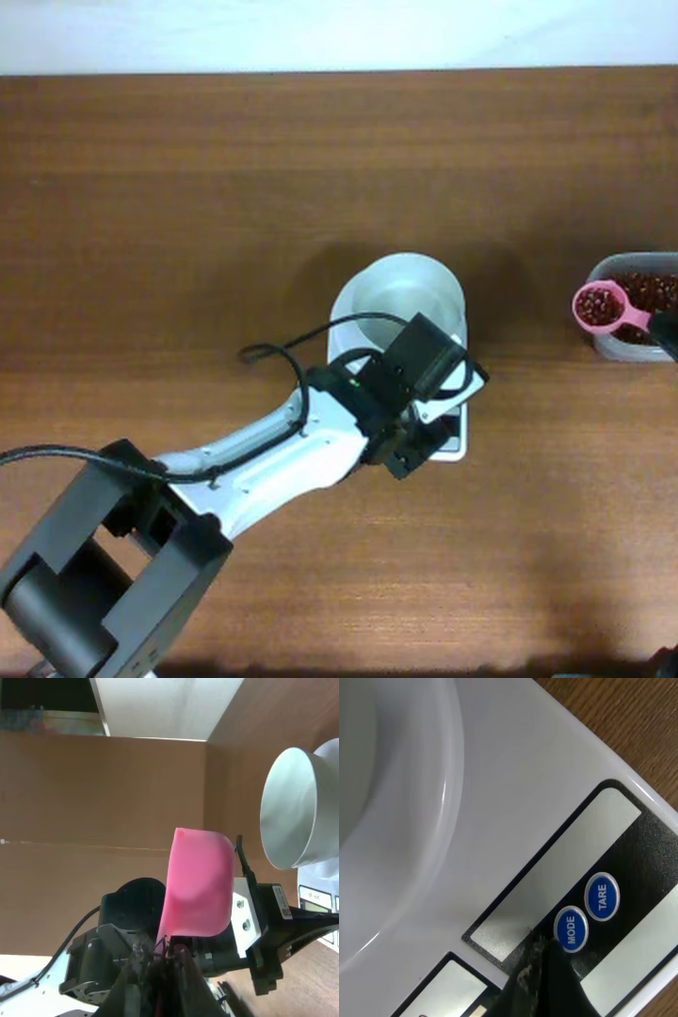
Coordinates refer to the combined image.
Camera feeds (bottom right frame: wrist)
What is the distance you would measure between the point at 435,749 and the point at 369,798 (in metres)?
0.021

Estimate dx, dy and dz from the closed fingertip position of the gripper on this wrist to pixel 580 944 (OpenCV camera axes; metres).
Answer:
(0.011, -0.003, 0.002)

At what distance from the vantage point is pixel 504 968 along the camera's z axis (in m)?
0.100

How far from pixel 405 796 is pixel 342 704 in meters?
0.027

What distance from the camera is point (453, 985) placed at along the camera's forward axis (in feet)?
0.338

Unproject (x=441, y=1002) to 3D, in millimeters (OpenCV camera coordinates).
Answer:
(-22, 51, 104)

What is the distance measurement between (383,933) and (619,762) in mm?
87

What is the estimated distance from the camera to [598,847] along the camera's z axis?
0.091m

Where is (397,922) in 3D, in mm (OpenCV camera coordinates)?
(-33, 23, 98)

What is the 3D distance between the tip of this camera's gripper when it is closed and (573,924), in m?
0.013

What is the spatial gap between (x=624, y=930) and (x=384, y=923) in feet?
0.240

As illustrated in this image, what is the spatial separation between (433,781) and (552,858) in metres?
0.040

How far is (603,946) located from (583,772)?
0.182 ft

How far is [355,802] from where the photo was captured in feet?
0.276

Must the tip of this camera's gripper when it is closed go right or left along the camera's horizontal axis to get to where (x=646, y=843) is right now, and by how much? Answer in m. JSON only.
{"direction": "right", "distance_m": 0.030}

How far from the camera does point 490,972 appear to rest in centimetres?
10.1

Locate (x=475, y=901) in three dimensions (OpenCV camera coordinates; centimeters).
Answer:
(-1.0, 1.7, 9.8)

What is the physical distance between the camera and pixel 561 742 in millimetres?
89

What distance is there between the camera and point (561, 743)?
8.9 cm

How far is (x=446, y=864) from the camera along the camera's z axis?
98 millimetres

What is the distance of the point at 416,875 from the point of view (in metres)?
0.093

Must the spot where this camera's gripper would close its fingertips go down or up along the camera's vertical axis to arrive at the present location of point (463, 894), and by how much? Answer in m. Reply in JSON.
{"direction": "up", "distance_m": 0.019}
